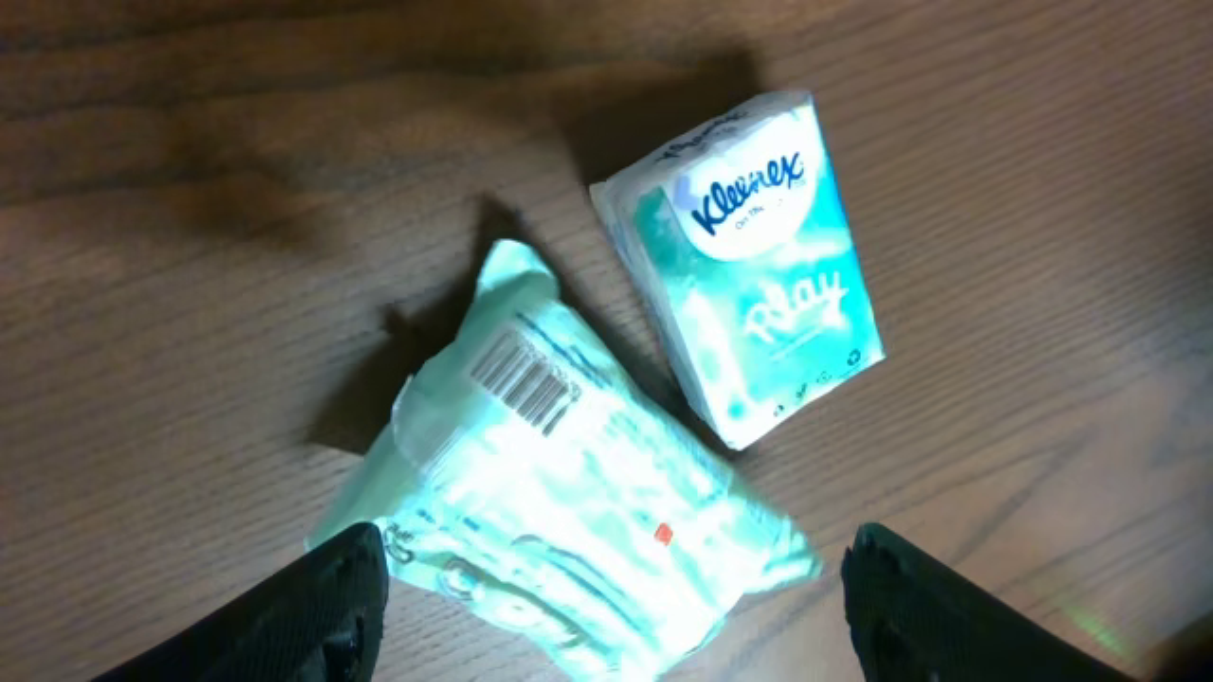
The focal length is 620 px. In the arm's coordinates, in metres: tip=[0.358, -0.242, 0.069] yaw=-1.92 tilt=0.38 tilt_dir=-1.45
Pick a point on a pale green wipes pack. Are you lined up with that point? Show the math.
Pale green wipes pack: pixel (558, 510)
Going straight down, the gripper lands at: (543, 448)
Gap right in the picture ≈ 0.002 m
Gap up in the picture ≈ -0.015 m
Picture right, in the arm's axes = (cos(yaw), sin(yaw)) = (cos(-1.92), sin(-1.92)) = (-0.342, -0.940)
Picture up, in the arm's axes = (-sin(yaw), cos(yaw)) = (0.940, -0.342)
Move = gap right × picture right + gap up × picture up = 0.002 × (-0.342, -0.940) + (-0.015) × (0.940, -0.342) = (-0.015, 0.003) m
Goal = tip + move = (0.358, -0.242) + (-0.015, 0.003) = (0.343, -0.239) m
Distance to move = √((-0.015)² + 0.003²) = 0.015 m
Lined up (within 0.02 m)? 0.015 < 0.02, so yes
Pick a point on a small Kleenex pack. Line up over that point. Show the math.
Small Kleenex pack: pixel (723, 215)
Going straight down, the gripper lands at: (543, 448)
Gap right in the picture ≈ 0.040 m
Gap up in the picture ≈ 0.048 m
Picture right, in the arm's axes = (cos(yaw), sin(yaw)) = (cos(-1.92), sin(-1.92)) = (-0.342, -0.940)
Picture up, in the arm's axes = (-sin(yaw), cos(yaw)) = (0.940, -0.342)
Move = gap right × picture right + gap up × picture up = 0.040 × (-0.342, -0.940) + 0.048 × (0.940, -0.342) = (0.031, -0.054) m
Goal = tip + move = (0.358, -0.242) + (0.031, -0.054) = (0.389, -0.296) m
Distance to move = √(0.031² + (-0.054)²) = 0.062 m
Already lined up (within 0.02 m)? 0.062 ≥ 0.02, so no
